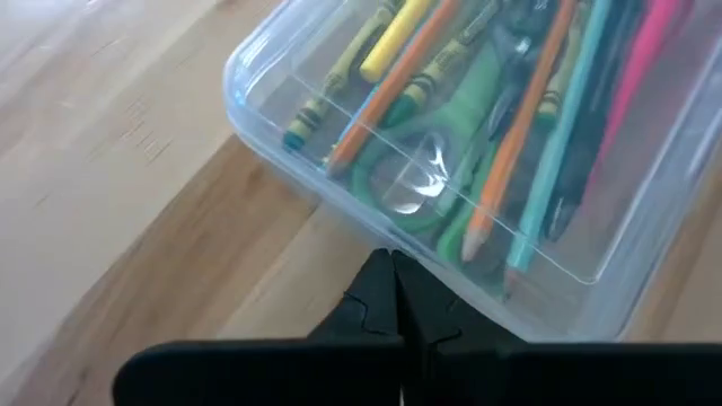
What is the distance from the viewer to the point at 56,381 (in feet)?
0.43

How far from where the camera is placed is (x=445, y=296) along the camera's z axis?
0.245 ft

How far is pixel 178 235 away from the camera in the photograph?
0.14 m

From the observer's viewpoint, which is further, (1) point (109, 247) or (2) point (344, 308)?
(1) point (109, 247)

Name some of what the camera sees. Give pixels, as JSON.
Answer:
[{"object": "yellow crayon", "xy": [394, 41]}, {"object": "teal pencil", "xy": [560, 134]}]

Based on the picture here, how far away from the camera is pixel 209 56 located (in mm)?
161

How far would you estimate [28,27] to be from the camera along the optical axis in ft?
0.50

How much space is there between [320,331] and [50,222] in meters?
0.14

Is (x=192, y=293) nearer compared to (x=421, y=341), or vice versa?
(x=421, y=341)

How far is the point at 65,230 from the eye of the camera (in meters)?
0.14

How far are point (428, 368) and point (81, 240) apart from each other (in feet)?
0.47

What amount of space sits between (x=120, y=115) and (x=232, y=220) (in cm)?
6.6

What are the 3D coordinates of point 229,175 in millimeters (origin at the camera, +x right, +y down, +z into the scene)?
(-55, -13, 149)

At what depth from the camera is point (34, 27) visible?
0.15 meters

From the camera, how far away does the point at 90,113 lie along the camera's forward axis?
150 millimetres

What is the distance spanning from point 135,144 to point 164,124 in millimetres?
14

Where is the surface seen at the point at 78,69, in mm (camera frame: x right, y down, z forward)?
(-121, -58, 153)
